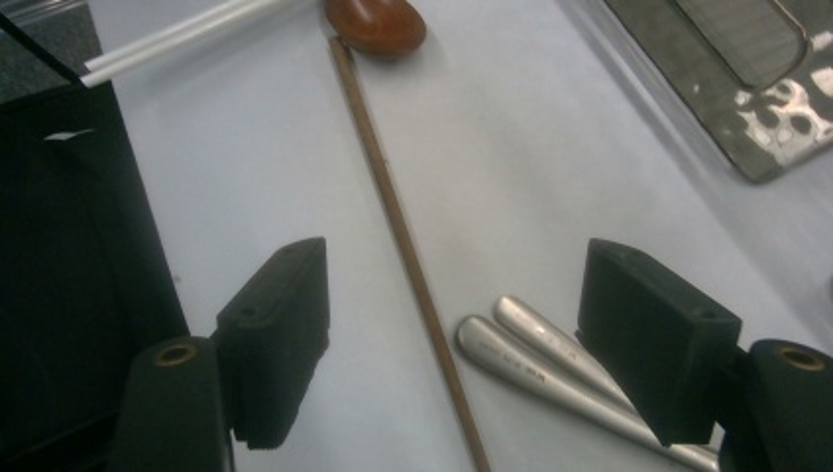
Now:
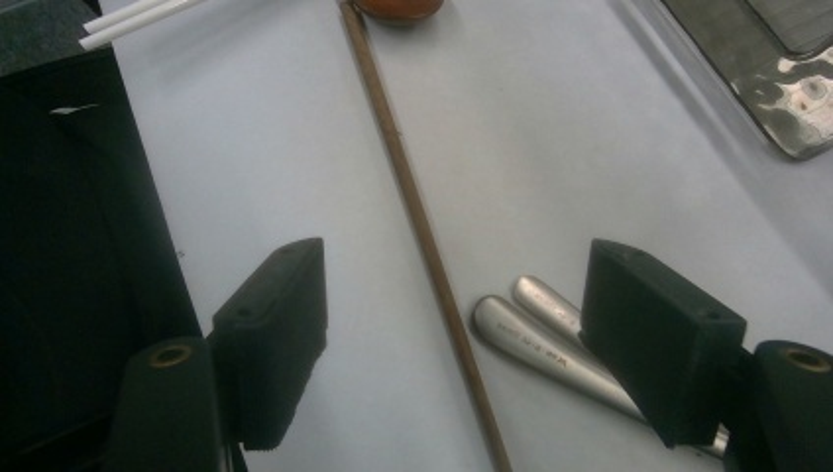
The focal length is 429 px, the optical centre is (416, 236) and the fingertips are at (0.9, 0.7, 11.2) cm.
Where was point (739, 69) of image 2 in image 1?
[703, 99]
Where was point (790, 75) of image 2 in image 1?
[747, 105]
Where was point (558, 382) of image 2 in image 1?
[539, 397]
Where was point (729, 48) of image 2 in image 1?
[693, 78]
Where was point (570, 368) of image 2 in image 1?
[549, 384]
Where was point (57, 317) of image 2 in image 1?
[51, 337]
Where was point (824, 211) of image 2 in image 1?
[782, 231]
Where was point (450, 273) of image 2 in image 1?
[434, 292]
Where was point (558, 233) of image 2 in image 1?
[538, 253]
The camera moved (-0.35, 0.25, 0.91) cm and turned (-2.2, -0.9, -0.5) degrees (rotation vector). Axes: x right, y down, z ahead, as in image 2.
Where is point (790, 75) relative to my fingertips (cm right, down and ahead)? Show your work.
In image 1: (747, 105)
Lens distortion: small
With the camera's turn undone = (747, 105) rotated by (2.2, 0.9, 0.5) degrees = (763, 88)
Shift in x = 763 - 790 = -27 px
Pixels from centre = 763 - 416 = 347 px
Depth = (focal length × move right - pixels from centre × move ahead) / shift = (429 × (-0.35) - 347 × 0.91) / (-27) = (-150.15 - 315.77) / (-27) = -465.92 / (-27) = 17.3 cm
Right of the camera ≈ 15.3 cm
Down from the camera ≈ -6.5 cm
From the fingertips = (right, down, depth) - fingertips = (15.3, -6.5, 17.3) - (0.9, 0.7, 11.2) = (14.4, -7.2, 6.1) cm
Would the fingertips close on that exact spot? no
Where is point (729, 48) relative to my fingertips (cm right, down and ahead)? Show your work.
In image 1: (693, 78)
Lens distortion: small
With the camera's turn undone = (693, 78) rotated by (2.2, 0.9, 0.5) degrees = (708, 60)
Shift in x = 708 - 729 = -21 px
Pixels from centre = 708 - 416 = 292 px
Depth = (focal length × move right - pixels from centre × move ahead) / shift = (429 × (-0.35) - 292 × 0.91) / (-21) = (-150.15 - 265.72) / (-21) = -415.87 / (-21) = 19.8 cm
Right of the camera ≈ 14.7 cm
Down from the camera ≈ -8.8 cm
From the fingertips = (right, down, depth) - fingertips = (14.7, -8.8, 19.8) - (0.9, 0.7, 11.2) = (13.8, -9.5, 8.6) cm
Would the fingertips close on that exact spot? no
